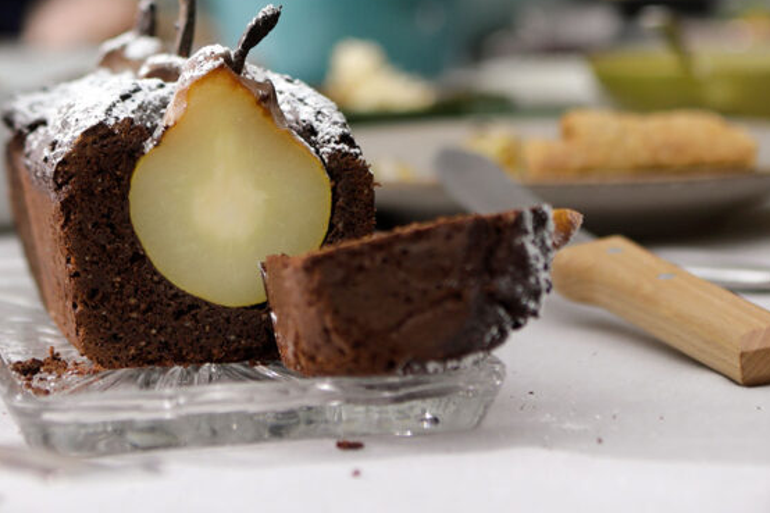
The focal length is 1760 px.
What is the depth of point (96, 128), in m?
0.579
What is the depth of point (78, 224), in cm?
58.2
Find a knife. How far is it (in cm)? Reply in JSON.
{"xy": [646, 288], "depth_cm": 61.7}
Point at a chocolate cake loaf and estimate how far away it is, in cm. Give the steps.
Position in the image: (185, 207)
Opposite edges: (35, 277), (335, 107)
Span in pixels = √((335 - 35)² + (277 - 107)²) = 345 px
Physical span ≈ 11.4 cm
Depth = focal length · physical span / span in pixels = 1760 · 11.4 / 345 = 58.2 cm
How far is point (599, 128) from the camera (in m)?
0.788
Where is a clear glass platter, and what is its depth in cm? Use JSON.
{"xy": [191, 388], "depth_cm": 51.4}
